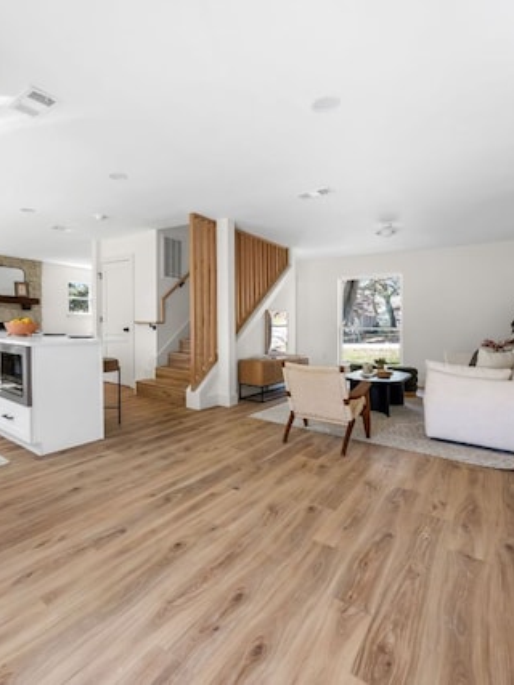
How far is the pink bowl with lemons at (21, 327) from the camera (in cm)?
373.6
